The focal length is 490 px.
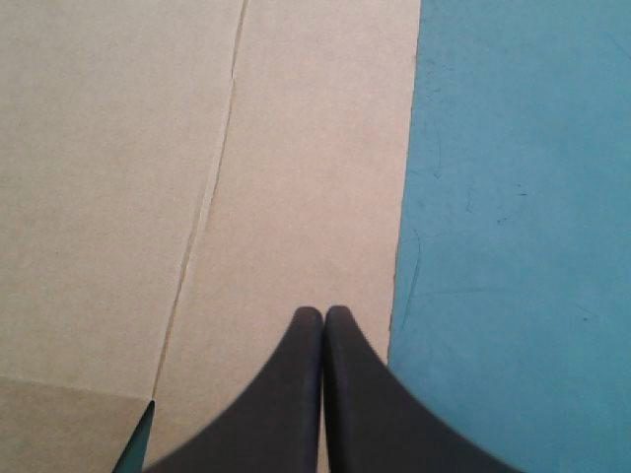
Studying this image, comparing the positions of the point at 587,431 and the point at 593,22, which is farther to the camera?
the point at 593,22

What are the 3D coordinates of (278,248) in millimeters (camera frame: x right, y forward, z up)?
(-18, 240, -17)

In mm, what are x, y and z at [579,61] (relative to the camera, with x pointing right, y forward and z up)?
(145, 270, 84)

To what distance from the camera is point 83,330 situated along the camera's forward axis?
225 millimetres

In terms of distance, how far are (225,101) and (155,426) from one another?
0.164m

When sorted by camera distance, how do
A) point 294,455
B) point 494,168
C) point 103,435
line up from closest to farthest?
1. point 294,455
2. point 103,435
3. point 494,168

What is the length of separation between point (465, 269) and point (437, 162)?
5.8cm

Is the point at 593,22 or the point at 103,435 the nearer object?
the point at 103,435

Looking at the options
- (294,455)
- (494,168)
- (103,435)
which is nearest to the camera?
(294,455)

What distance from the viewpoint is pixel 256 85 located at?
270mm

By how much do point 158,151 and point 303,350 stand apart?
192mm

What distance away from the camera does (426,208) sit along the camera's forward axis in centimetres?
24.6

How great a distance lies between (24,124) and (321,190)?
0.165 metres

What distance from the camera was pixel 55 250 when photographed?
9.50 inches

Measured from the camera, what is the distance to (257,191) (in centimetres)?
25.0

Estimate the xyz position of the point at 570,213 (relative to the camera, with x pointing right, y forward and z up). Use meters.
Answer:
(0.127, 0.243, 0.000)

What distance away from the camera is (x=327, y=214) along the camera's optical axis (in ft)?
0.804

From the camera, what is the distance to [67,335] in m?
0.223

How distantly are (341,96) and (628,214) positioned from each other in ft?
0.512

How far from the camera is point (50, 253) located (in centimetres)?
24.1

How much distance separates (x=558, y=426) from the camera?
213 millimetres

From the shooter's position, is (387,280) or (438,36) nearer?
(387,280)

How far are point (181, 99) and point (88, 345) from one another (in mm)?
134
